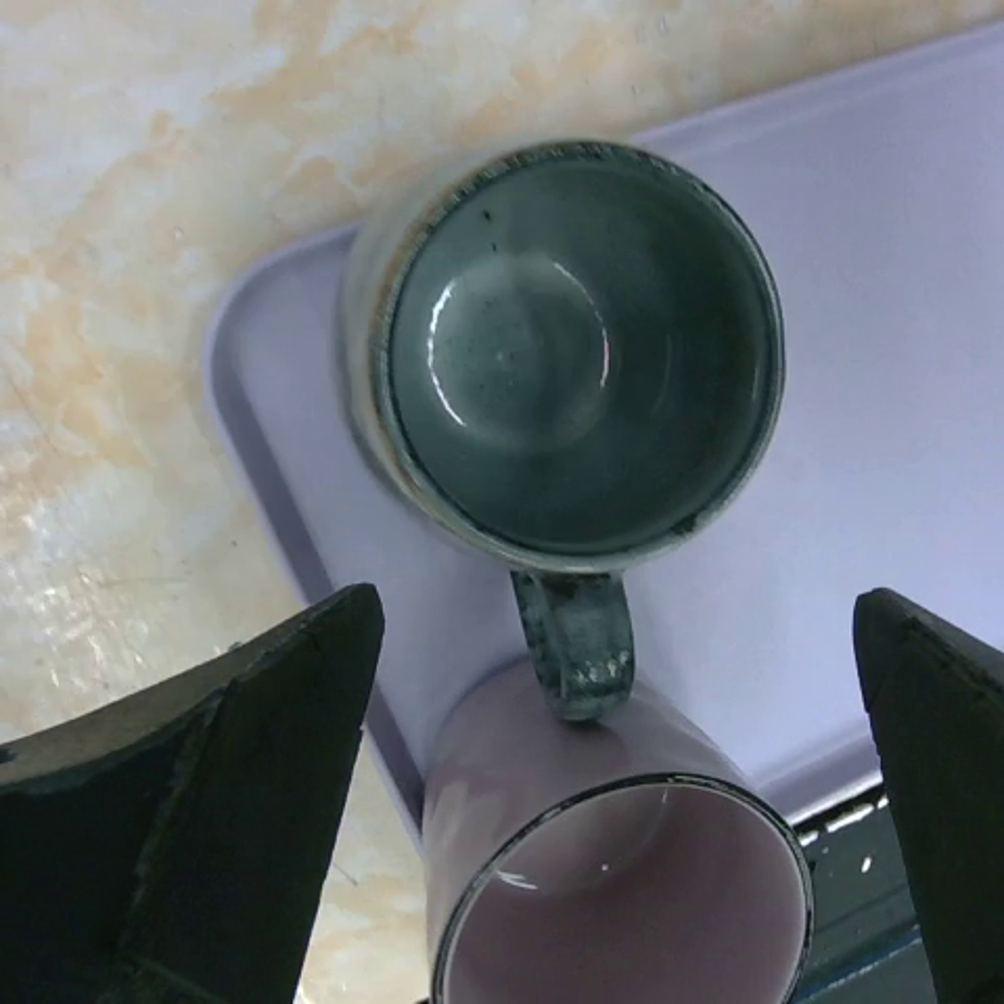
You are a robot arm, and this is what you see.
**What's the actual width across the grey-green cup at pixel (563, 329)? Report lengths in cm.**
Something like 7.9 centimeters.

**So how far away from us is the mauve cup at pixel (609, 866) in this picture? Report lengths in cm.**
Roughly 25.4 centimeters from the viewpoint.

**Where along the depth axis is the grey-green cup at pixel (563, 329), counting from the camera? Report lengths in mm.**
226 millimeters.

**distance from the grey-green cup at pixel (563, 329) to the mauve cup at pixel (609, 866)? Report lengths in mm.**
~164 millimeters

